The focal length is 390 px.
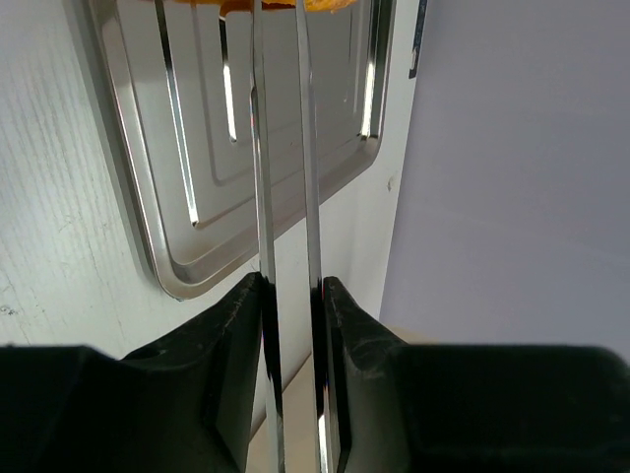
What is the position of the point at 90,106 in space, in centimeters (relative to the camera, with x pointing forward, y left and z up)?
(17.7, 10.1, 6.2)

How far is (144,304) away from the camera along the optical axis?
0.784 ft

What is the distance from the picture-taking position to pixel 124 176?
202 mm

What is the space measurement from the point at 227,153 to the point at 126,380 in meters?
0.238

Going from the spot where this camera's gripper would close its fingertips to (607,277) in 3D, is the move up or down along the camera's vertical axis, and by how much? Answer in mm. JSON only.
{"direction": "down", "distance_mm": 37}

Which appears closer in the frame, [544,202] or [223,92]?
[223,92]

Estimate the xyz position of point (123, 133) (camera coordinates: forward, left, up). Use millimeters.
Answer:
(194, 93, 54)

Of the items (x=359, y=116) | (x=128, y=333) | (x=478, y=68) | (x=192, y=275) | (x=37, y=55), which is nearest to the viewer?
(x=37, y=55)

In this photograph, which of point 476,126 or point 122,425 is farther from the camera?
point 476,126

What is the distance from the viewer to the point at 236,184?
0.284 m

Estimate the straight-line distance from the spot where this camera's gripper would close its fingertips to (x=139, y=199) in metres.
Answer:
0.114

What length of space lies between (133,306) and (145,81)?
0.129 meters

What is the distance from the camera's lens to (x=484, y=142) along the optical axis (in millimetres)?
562

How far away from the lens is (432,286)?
0.712 metres

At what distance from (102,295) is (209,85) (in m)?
0.137

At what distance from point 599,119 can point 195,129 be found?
0.509 m

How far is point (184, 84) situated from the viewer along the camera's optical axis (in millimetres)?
218

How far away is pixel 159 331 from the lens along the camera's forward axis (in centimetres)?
25.8

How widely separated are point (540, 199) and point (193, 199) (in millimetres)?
514

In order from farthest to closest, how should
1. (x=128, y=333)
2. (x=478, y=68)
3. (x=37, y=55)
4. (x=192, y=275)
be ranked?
1. (x=478, y=68)
2. (x=192, y=275)
3. (x=128, y=333)
4. (x=37, y=55)

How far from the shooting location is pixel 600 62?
459 mm

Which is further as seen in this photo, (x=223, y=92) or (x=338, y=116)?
(x=338, y=116)

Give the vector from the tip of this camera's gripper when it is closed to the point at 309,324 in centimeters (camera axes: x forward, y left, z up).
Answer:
(33.0, -0.8, -8.8)

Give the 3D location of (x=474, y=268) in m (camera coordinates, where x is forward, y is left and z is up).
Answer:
(0.654, -0.284, -0.048)

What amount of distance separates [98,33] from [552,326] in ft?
2.339

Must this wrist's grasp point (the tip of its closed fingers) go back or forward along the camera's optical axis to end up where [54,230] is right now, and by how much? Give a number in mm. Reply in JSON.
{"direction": "forward", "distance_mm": 30}

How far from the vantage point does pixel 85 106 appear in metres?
0.175
